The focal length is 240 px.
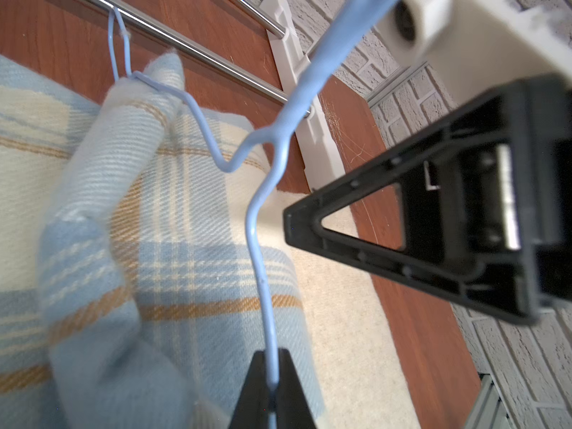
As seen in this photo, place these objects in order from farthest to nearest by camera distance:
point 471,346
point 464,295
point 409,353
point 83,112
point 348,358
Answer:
point 471,346
point 409,353
point 348,358
point 83,112
point 464,295

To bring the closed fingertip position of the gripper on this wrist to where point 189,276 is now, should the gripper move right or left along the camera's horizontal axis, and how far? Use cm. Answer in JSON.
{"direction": "left", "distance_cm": 4.6}

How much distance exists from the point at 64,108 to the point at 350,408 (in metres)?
0.318

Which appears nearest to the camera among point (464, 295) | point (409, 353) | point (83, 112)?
point (464, 295)

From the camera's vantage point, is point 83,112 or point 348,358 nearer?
point 83,112

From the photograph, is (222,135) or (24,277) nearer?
(24,277)

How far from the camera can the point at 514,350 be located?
0.519 metres

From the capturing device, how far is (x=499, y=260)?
0.077 meters

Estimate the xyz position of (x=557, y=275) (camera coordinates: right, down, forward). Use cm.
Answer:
(7.8, 1.6, 7.4)

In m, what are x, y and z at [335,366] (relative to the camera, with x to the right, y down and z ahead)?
(0.048, 0.140, 0.237)

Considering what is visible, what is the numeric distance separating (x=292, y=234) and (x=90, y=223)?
0.281 ft

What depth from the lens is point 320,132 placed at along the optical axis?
0.340 meters

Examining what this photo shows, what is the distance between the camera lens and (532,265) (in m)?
0.073

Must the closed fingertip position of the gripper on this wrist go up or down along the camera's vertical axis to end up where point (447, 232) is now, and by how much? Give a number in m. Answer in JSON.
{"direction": "up", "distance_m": 0.047}

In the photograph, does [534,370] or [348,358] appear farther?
[534,370]

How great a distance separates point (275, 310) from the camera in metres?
0.136

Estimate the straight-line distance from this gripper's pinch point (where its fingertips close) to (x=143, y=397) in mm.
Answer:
48

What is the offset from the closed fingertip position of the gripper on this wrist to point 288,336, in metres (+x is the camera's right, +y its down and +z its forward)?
(0.006, 0.012, 0.042)

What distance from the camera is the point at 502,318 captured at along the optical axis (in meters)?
0.078

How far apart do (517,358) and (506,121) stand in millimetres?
675

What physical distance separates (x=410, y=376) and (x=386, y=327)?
3.26 inches

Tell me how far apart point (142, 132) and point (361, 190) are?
11.1 centimetres

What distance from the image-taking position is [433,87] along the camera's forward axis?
0.669 meters

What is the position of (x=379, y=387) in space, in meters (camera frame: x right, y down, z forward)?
(0.104, 0.181, 0.271)

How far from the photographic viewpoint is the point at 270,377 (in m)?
0.073

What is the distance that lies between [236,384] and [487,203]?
0.395ft

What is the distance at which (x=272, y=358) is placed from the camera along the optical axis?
79mm
